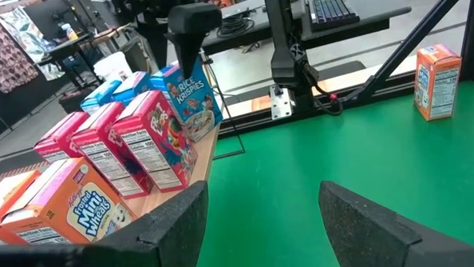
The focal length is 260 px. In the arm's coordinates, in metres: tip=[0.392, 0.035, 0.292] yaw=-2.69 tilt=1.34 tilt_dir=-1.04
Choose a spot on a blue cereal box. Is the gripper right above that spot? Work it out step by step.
Blue cereal box: at (187, 92)
Where the gripper would land: below the picture
Offset right in the picture ≈ -0.115 m
Offset up in the picture ≈ 0.308 m
Picture right, in the arm's axes = (cos(yaw), sin(yaw)) = (cos(-2.69), sin(-2.69)) = (-0.900, -0.436)
Picture up, in the arm's axes = (-sin(yaw), cos(yaw)) = (0.436, -0.900)
Move = offset right · picture right + offset up · picture up = -0.115 · (-0.900, -0.436) + 0.308 · (0.436, -0.900) = (0.238, -0.227) m
New position = tip + move = (0.392, 0.035) + (0.238, -0.227) = (0.630, -0.192) m
Length of the move = √(0.238² + (-0.227)²) = 0.329 m
Lined up (within 0.02 m)? 0.329 ≥ 0.02, so no
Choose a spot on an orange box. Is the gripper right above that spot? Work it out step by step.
Orange box: at (69, 210)
Where the gripper would land: below the picture
Offset right in the picture ≈ -0.190 m
Offset up in the picture ≈ 0.081 m
Picture right, in the arm's axes = (cos(yaw), sin(yaw)) = (cos(-2.69), sin(-2.69)) = (-0.900, -0.436)
Picture up, in the arm's axes = (-sin(yaw), cos(yaw)) = (0.436, -0.900)
Move = offset right · picture right + offset up · picture up = -0.190 · (-0.900, -0.436) + 0.081 · (0.436, -0.900) = (0.206, 0.010) m
New position = tip + move = (0.392, 0.035) + (0.206, 0.010) = (0.598, 0.045) m
Length of the move = √(0.206² + 0.010²) = 0.206 m
Lined up (within 0.02 m)? 0.206 ≥ 0.02, so no
